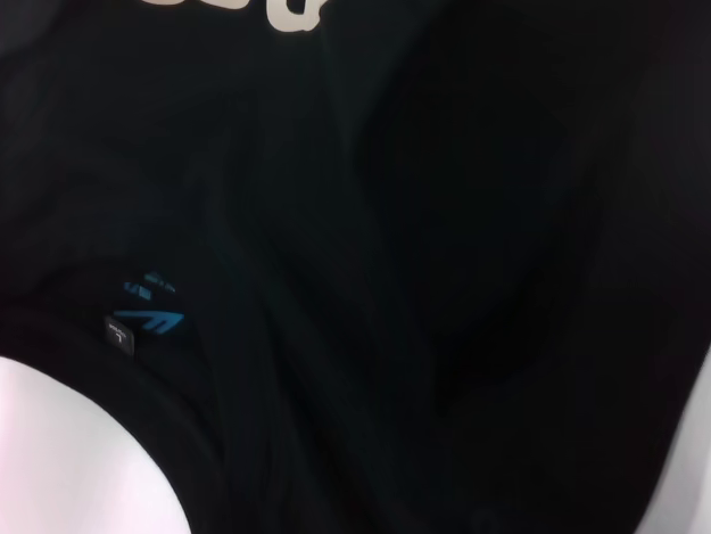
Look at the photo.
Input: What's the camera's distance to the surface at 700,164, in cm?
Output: Approximately 20.0 cm.
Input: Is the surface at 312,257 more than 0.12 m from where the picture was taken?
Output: yes
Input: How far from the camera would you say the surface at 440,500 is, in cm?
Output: Approximately 21.8 cm.
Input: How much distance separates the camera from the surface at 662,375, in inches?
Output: Roughly 7.7 in.
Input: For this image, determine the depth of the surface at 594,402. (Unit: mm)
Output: It's roughly 203 mm from the lens.
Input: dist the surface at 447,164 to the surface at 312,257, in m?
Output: roughly 0.076 m
